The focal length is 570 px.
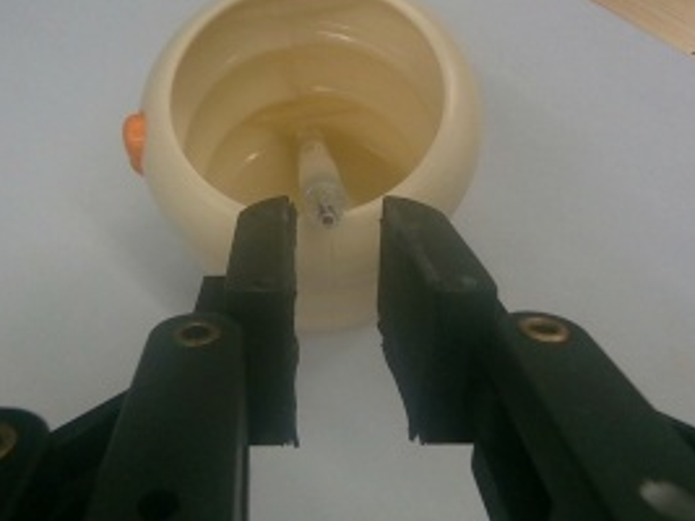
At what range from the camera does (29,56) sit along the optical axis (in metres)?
0.269

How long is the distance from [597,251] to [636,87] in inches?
3.51

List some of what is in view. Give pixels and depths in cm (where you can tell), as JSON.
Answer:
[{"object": "pot", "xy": [165, 95], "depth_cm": 15.7}, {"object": "thin pale stick", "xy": [318, 178]}]

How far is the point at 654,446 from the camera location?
0.058 meters

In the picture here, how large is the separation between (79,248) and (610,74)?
26.3cm

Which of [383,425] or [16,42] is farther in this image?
[16,42]

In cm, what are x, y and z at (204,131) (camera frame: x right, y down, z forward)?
(-5.1, -4.6, 19.8)

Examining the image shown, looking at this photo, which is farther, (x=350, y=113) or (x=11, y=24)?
(x=11, y=24)

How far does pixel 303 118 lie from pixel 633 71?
16.7 centimetres

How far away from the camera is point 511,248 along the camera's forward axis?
25.2 centimetres

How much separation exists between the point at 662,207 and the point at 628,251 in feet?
0.091

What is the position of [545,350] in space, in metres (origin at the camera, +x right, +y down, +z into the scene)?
(0.024, 0.011, 0.073)

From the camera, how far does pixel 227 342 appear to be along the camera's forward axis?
0.073 metres

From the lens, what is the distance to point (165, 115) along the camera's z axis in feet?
0.507

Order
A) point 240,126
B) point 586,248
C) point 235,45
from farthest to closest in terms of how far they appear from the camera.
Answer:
point 586,248, point 240,126, point 235,45

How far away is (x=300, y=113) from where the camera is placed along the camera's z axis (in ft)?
0.767

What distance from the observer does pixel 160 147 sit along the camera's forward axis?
15.3cm

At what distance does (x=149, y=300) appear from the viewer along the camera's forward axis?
235 mm
